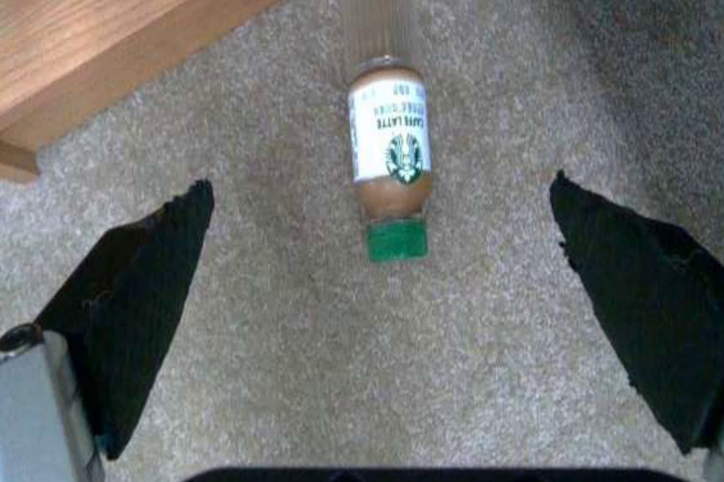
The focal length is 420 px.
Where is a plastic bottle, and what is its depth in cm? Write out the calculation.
Location: (385, 84)
Opposite edges: (348, 97), (425, 90)
Span in the image = sqrt((425 - 348)^2 + (97 - 90)^2) = 77 px
Real span ≈ 5.2 cm
Distance = focal length * real span / span in the image = 420 * 5.2 / 77 = 28.4 cm
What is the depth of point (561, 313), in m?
0.30
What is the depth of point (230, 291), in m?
0.31
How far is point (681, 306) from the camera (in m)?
0.08
